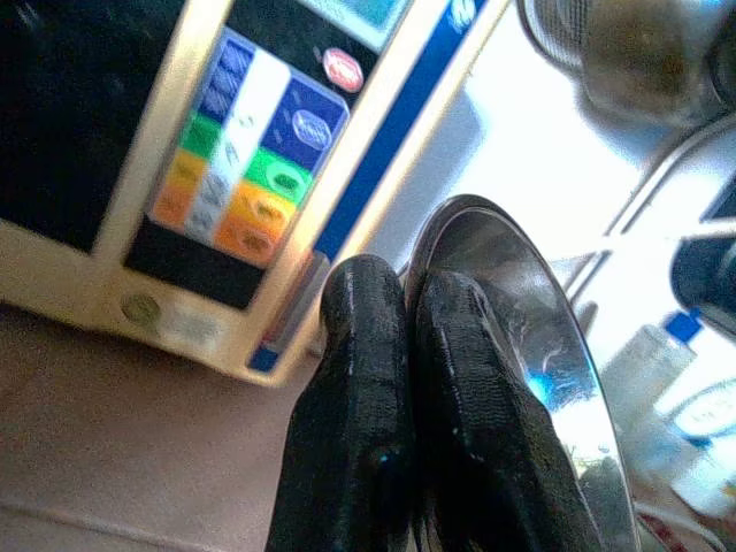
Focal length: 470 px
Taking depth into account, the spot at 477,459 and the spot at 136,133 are 21 centimeters apart.
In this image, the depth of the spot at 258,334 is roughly 26 centimeters.
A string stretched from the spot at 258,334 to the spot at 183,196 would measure 9 centimeters.
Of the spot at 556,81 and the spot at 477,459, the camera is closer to the spot at 477,459.
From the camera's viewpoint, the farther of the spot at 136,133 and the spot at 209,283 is the spot at 209,283.
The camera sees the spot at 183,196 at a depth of 22 centimeters.
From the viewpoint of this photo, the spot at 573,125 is 43 centimeters away.
